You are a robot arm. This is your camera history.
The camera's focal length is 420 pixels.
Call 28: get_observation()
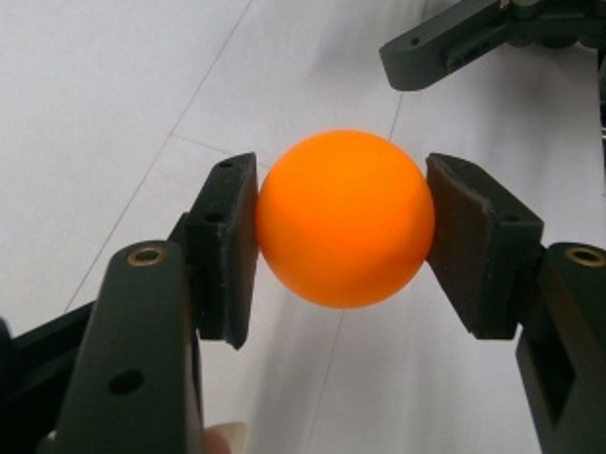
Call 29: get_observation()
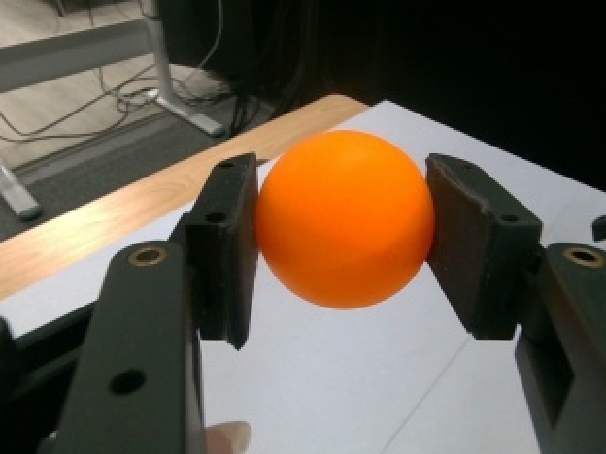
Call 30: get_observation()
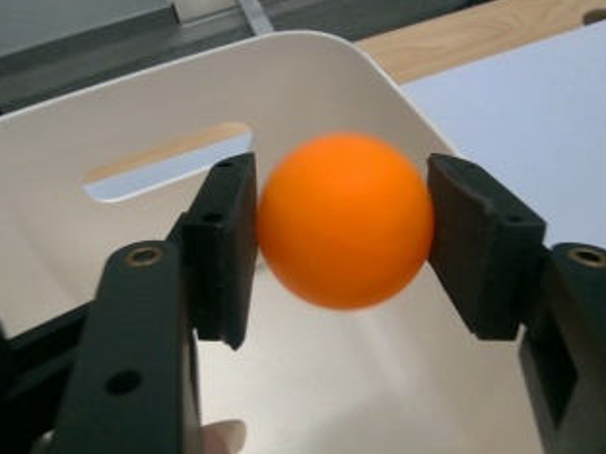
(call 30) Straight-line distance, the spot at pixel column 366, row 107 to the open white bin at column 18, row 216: 16 centimeters.
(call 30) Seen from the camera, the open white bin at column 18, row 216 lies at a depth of 19 centimeters.
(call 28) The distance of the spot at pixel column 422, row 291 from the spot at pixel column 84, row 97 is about 17 centimeters.
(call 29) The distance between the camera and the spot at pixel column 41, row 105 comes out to 214 centimeters.
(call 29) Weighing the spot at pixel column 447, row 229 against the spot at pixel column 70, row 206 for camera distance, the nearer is the spot at pixel column 447, row 229.
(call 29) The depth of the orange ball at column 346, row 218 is 9 centimeters.
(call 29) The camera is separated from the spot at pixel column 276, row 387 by 31 centimeters.
